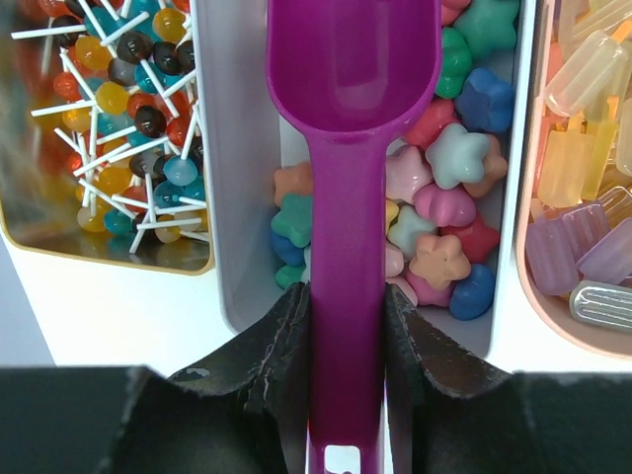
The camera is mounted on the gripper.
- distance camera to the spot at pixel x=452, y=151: 15.2cm
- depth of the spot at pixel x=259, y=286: 18.0cm
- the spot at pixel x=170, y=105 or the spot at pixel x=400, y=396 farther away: the spot at pixel x=170, y=105
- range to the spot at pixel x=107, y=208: 23.2cm
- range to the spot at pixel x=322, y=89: 15.2cm
